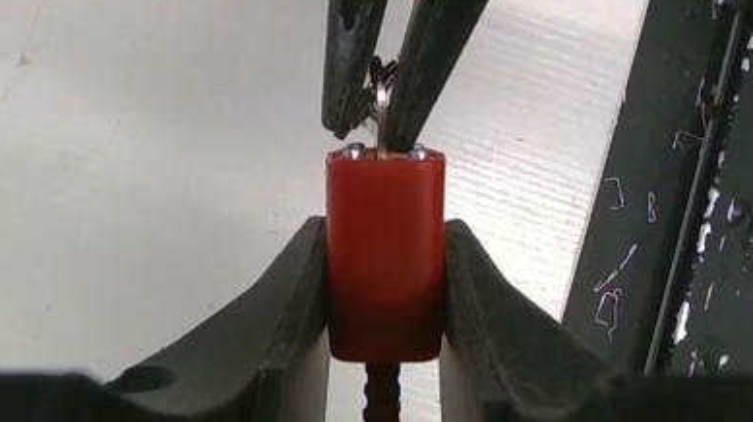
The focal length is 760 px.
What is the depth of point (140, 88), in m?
0.303
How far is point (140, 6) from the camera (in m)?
0.308
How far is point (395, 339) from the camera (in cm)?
11.2
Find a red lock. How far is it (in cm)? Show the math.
Position in the image: (384, 198)
Edges: (386, 153), (386, 362)
Size in the image = 362 - 153 = 209 px
Actual size ≈ 3.1 cm
Distance from the camera = focal length * actual size / size in the image = 760 * 3.1 / 209 = 11.3 cm
